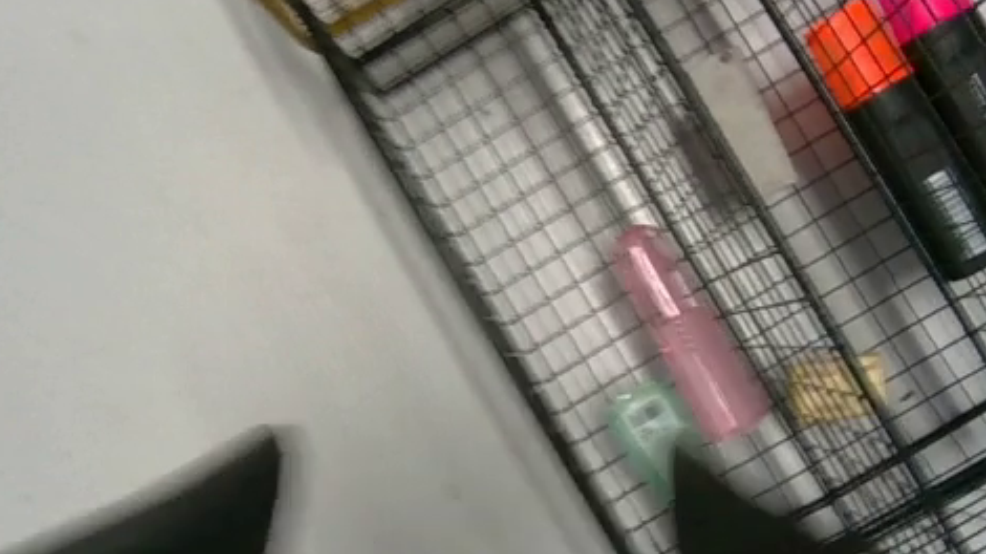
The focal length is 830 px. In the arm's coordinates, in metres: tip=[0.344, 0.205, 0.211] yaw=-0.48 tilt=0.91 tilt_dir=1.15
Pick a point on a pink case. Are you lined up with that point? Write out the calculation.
Pink case: at (714, 380)
Spot straight below the gripper: (526, 403)
Error right in the picture ≈ 0.070 m
Error up in the picture ≈ 0.011 m
Picture right, in the arm's axes = (cos(yaw), sin(yaw)) = (cos(-0.48), sin(-0.48)) = (0.887, -0.462)
Picture up, in the arm's axes = (-sin(yaw), cos(yaw)) = (0.462, 0.887)
Move = error right × picture right + error up × picture up = 0.070 × (0.887, -0.462) + 0.011 × (0.462, 0.887) = (0.067, -0.023) m
New position = tip + move = (0.344, 0.205) + (0.067, -0.023) = (0.411, 0.182) m
Length of the move = √(0.067² + (-0.023)²) = 0.071 m
Lined up (within 0.02 m)? 0.071 ≥ 0.02, so no
